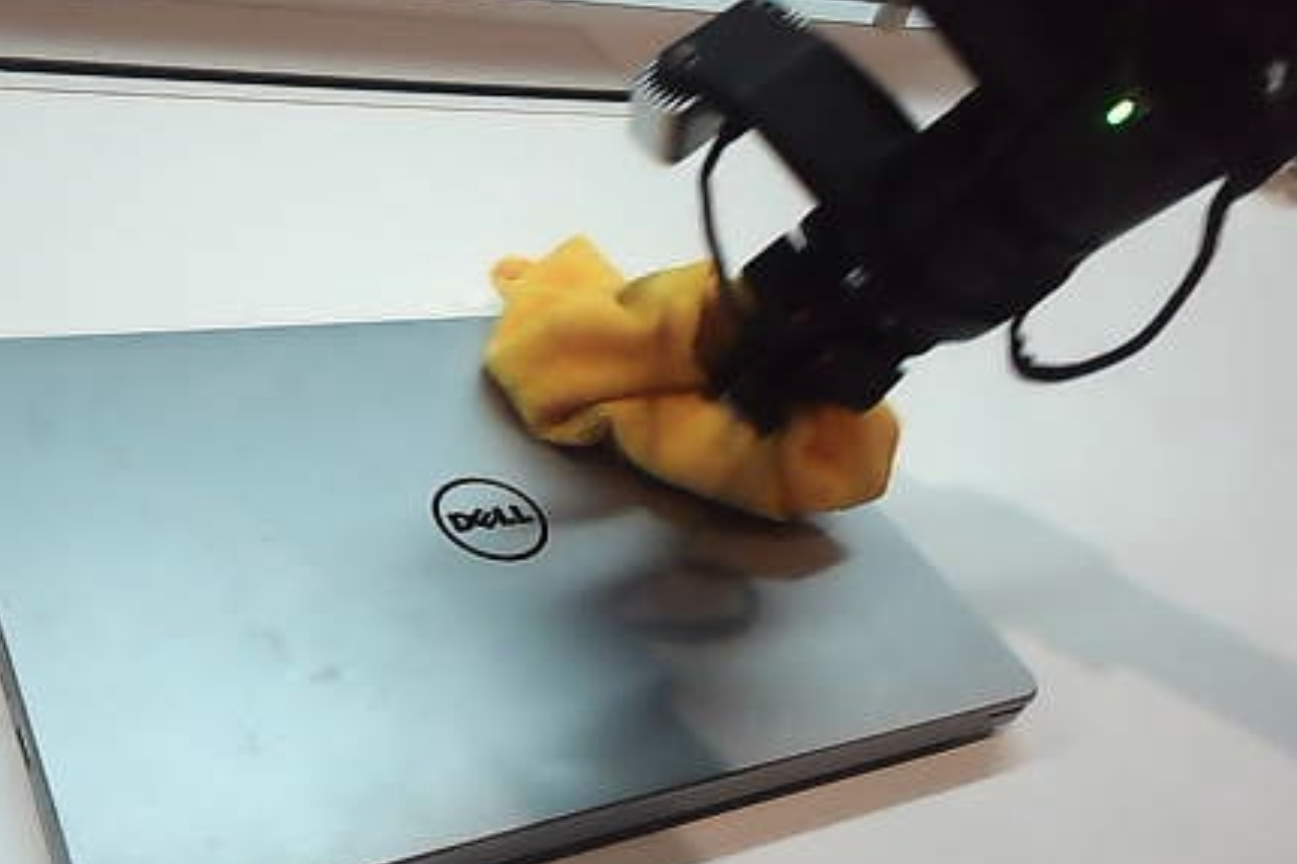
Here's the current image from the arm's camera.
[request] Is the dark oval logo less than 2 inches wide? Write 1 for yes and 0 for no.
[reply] 1
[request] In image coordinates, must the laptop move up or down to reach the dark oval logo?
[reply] up
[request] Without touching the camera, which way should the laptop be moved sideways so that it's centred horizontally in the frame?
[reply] right
